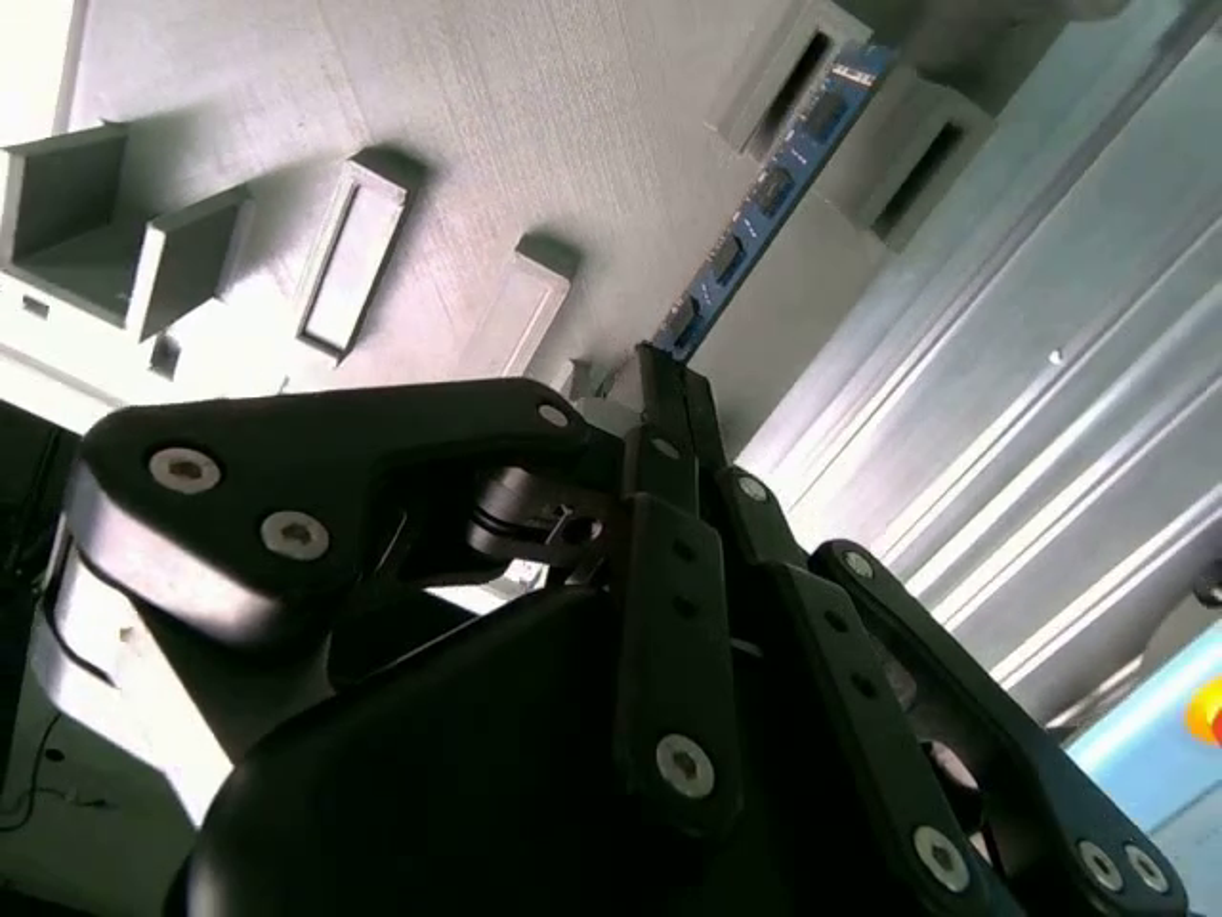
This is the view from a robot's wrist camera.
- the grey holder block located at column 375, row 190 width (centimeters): 1.7
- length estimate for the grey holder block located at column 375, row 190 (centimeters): 5.8
